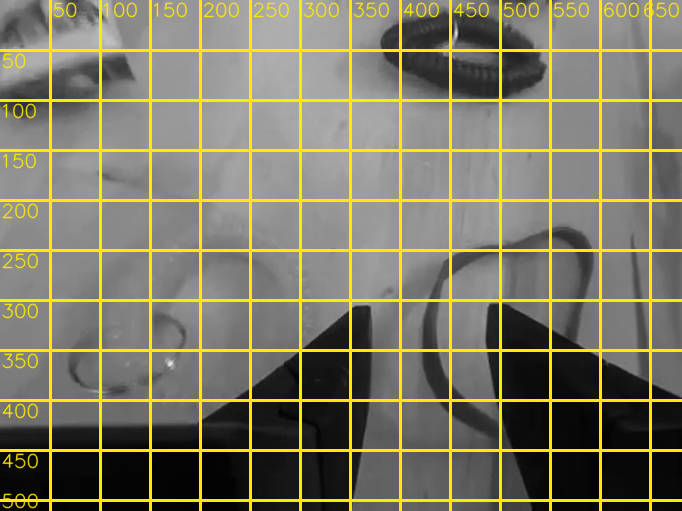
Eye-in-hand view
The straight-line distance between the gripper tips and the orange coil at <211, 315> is two inches.
